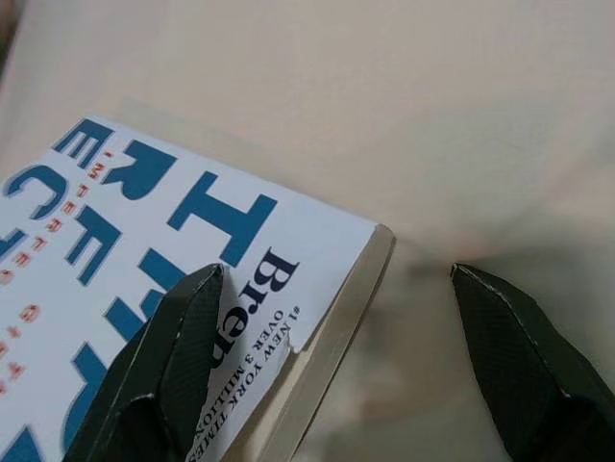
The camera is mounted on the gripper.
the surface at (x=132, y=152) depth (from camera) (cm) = 16.5
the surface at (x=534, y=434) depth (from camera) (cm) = 7.1
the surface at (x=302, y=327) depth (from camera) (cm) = 9.5
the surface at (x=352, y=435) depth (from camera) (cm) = 9.9
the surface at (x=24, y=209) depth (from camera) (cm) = 17.9
